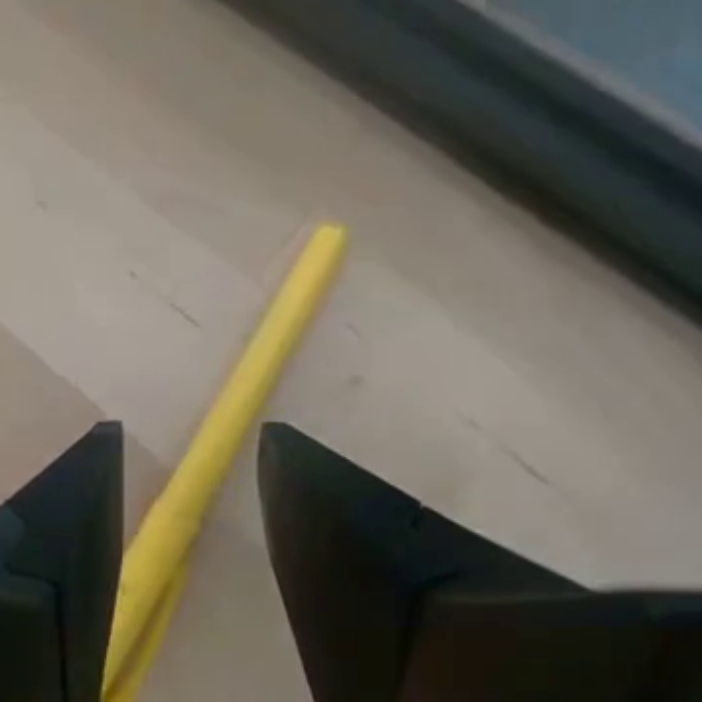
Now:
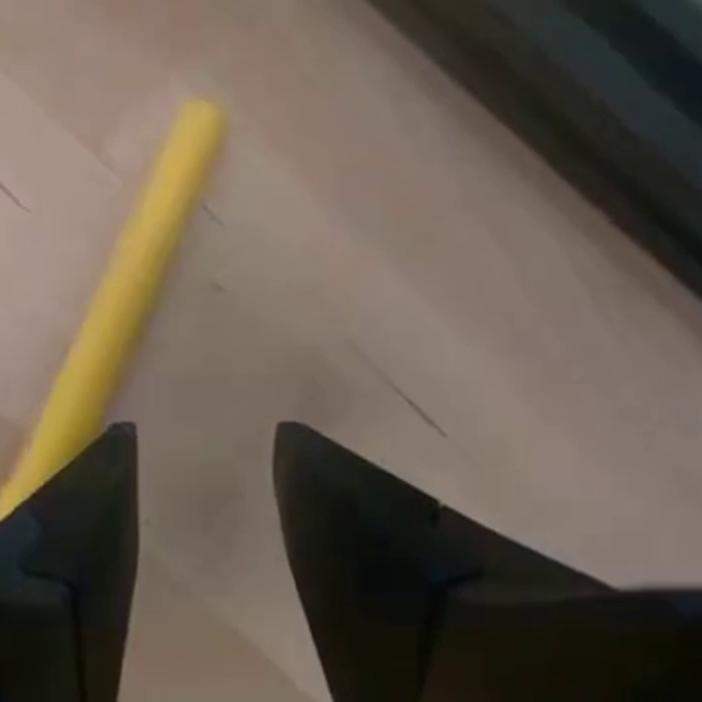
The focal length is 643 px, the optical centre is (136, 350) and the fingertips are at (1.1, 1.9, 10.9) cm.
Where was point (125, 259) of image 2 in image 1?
[258, 347]
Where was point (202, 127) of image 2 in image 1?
[328, 245]
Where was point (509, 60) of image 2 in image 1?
[563, 193]
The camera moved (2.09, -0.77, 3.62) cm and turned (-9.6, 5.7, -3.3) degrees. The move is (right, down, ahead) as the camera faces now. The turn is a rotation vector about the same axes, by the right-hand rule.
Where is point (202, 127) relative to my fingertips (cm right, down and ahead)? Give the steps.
Match in image 1: (328, 245)
Lens distortion: small
Without the rotation = (328, 245) rotated by (9.6, -5.7, 3.3) degrees = (275, 144)
Shift in x = 275 - 202 = 73 px
Pixels from centre = 275 - 136 = 139 px
Depth = (focal length × move right - pixels from centre × move ahead) / shift = (643 × 2.09 - 139 × 3.62) / 73 = (1343.87 - 503.18) / 73 = 840.69 / 73 = 11.5 cm
Right of the camera = (x - centre x) × depth / focal length = (202 - 136) × 11.5 / 643 = 1.2 cm
Down from the camera = (y - centre y) × depth / focal length = (127 - 350) × 11.5 / 643 = -4.0 cm
From the fingertips = (right, down, depth) - fingertips = (1.2, -4.0, 11.5) - (1.1, 1.9, 10.9) = (0.1, -5.9, 0.6) cm
If I closed now, would that point be between the fingertips? no
